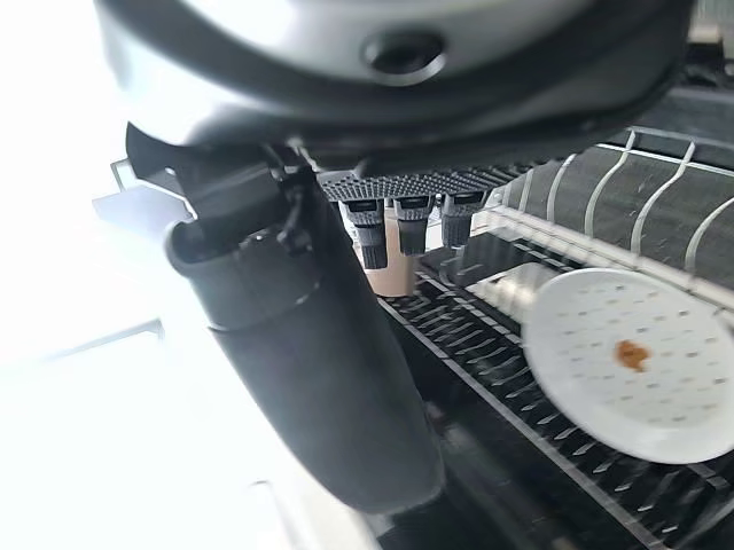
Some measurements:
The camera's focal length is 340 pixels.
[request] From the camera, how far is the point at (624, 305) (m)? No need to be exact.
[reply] The depth is 0.33 metres.
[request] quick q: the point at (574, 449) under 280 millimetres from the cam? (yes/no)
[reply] no
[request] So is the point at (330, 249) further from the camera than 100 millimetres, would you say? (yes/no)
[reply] no
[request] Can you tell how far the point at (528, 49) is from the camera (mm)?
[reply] 46 millimetres, roughly.
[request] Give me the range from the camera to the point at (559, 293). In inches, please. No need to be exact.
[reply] It's roughly 14 inches from the lens.
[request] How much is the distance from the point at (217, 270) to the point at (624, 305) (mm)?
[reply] roughly 385 millimetres
